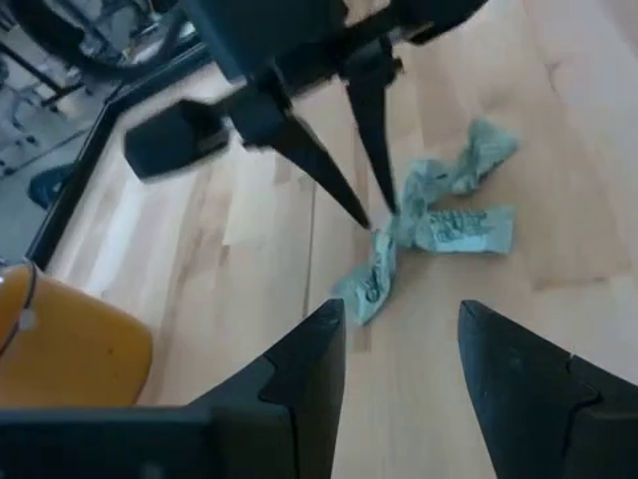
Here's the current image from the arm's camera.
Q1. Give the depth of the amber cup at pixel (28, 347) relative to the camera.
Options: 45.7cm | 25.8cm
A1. 25.8cm

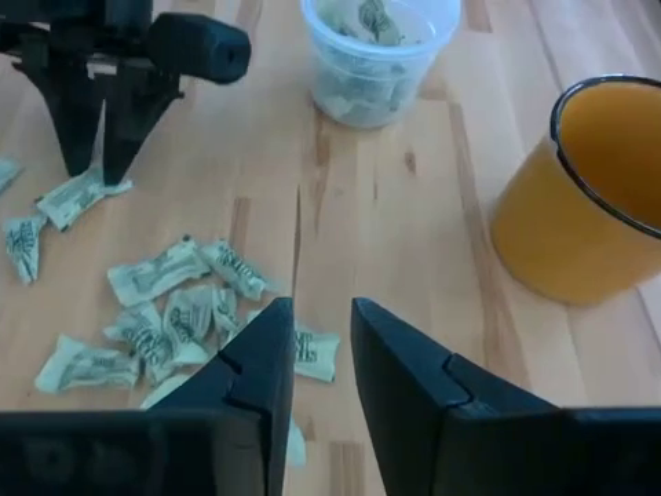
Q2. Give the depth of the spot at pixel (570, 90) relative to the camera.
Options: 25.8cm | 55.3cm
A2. 25.8cm

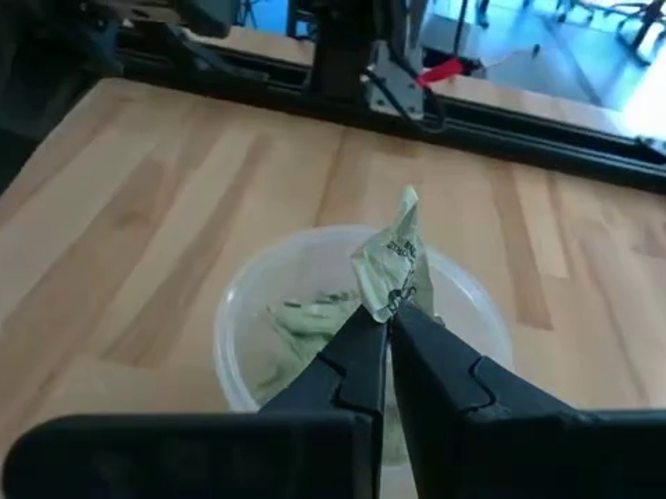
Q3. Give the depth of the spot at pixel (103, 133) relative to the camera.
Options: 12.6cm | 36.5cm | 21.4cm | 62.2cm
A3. 36.5cm

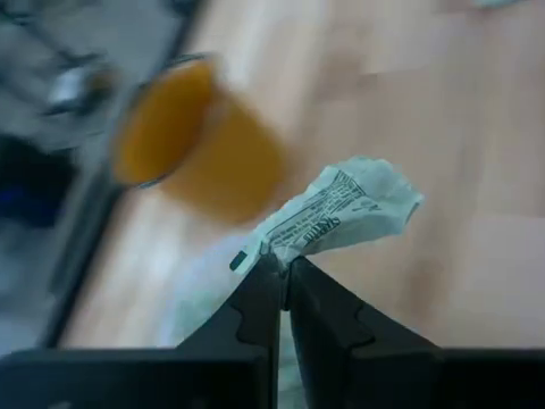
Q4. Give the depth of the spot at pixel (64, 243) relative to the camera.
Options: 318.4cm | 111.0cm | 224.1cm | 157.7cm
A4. 224.1cm

